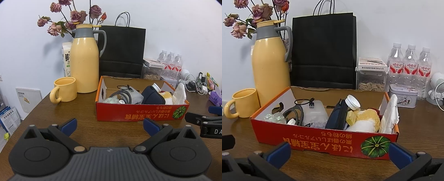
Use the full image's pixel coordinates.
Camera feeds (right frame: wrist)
**Question:** Give the depth of the spot at (267, 21) relative to the camera. (in m)
**Answer:** 0.444 m

**Question:** Along the viewing direction, how far away is the red cardboard box at pixel (324, 142), in m?
**Answer:** 0.289 m

**Question:** what is the distance from camera to the spot at (233, 20) minus the distance to the white-capped bottle at pixel (353, 101)
(in m)
**Answer:** 0.175 m

**Question:** which of the spot at (254, 139) and the spot at (309, 172) does the camera see from farther away
**Answer:** The spot at (254, 139)

